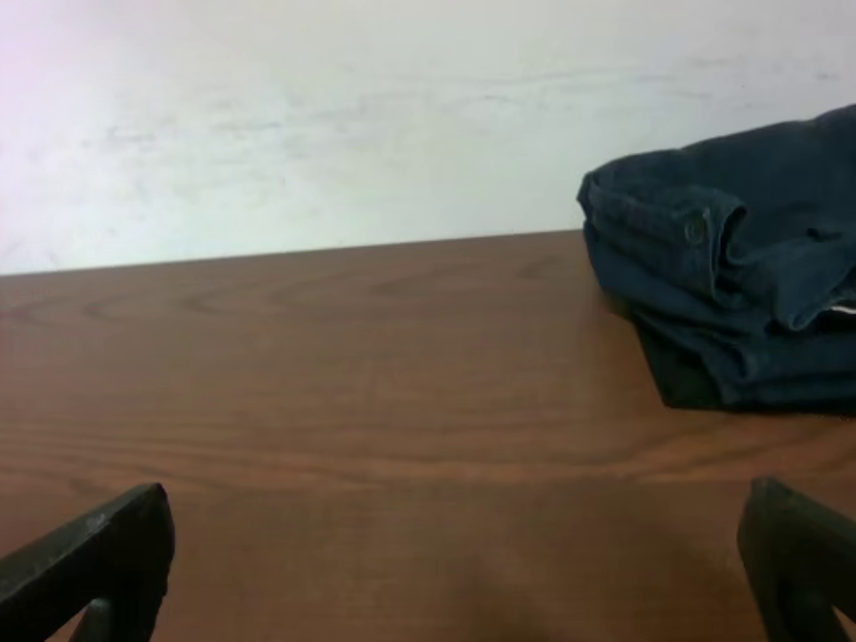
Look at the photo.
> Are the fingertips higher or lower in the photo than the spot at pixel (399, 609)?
Higher.
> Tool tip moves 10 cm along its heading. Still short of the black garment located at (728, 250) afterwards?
Yes.
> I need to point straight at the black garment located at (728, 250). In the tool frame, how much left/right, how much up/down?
15.0 cm right, 2.6 cm down.
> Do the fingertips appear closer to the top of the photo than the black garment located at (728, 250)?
No.
